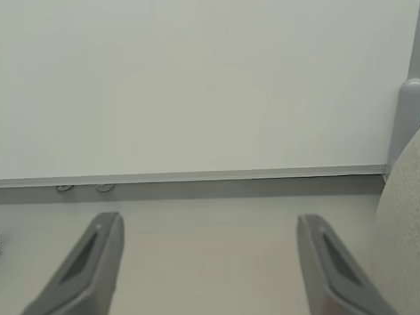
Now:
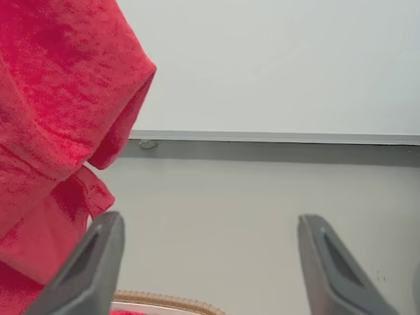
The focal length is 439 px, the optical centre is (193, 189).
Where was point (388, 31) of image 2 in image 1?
[322, 69]
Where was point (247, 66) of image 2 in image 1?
[192, 108]
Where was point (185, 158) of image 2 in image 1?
[141, 198]
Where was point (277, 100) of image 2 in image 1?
[224, 139]
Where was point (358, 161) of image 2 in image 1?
[309, 191]
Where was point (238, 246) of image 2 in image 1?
[195, 286]
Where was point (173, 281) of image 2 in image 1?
out of view
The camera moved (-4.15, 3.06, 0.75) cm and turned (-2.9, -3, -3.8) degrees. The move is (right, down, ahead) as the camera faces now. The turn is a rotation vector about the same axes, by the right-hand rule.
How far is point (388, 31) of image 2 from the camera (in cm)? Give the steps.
In image 1: (322, 69)
Lens distortion: small
Corrected for the turn = (322, 69) rotated by (2.9, 3, 3.8) degrees = (358, 52)
Parallax in x = 358 - 388 = -30 px
Pixels from centre = 358 - 193 = 165 px
Depth = (focal length * move right - pixels from centre * move ahead) / parallax = (439 * (-4.15) - 165 * 0.75) / (-30) = (-1821.85 - 123.75) / (-30) = -1945.6 / (-30) = 64.9 cm
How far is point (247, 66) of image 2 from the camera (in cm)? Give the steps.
In image 1: (192, 108)
Lens distortion: small
Corrected for the turn = (192, 108) rotated by (2.9, 3, 3.8) degrees = (221, 86)
Parallax in x = 221 - 247 = -26 px
Pixels from centre = 221 - 193 = 28 px
Depth = (focal length * move right - pixels from centre * move ahead) / parallax = (439 * (-4.15) - 28 * 0.75) / (-26) = (-1821.85 - 21) / (-26) = -1842.85 / (-26) = 70.9 cm
